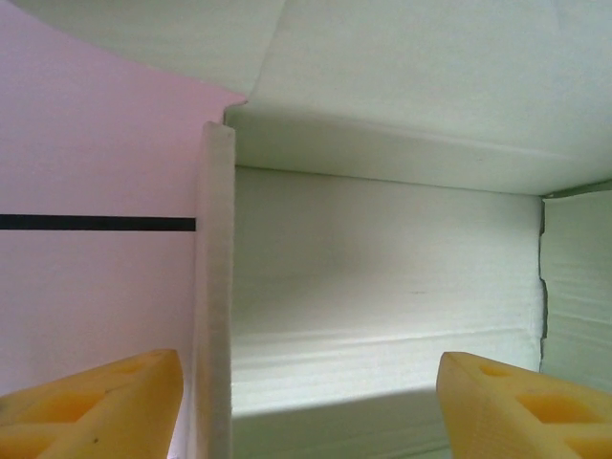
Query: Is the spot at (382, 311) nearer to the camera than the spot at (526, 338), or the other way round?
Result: spot at (382, 311)
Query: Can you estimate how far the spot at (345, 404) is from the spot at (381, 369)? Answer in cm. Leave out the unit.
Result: 1.8
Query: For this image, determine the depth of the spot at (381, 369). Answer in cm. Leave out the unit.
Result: 13.5
